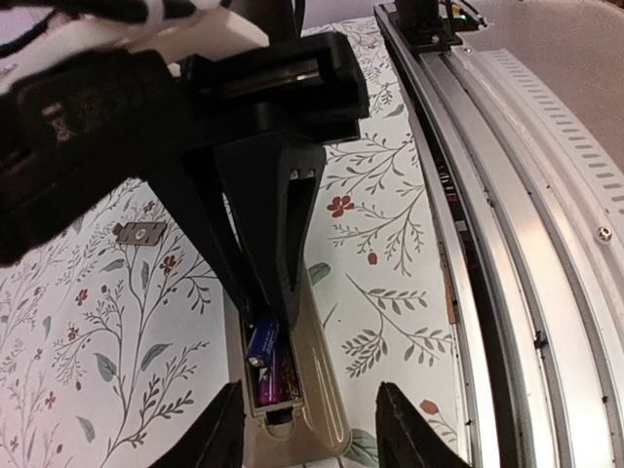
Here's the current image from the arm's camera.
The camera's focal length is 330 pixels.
Query: How far across, left or right, is the blue battery from the jaws? Roughly is fine. Use a full sentence.
Result: The horizontal offset in the image from the tool tip to the blue battery is 2 cm to the left.
Query: What is the remaining forward travel for the fingers to reach the blue battery? Roughly is fine. Use a full sentence.
Result: In the gripper's forward direction, the gap from the tips to the blue battery measures 3 cm.
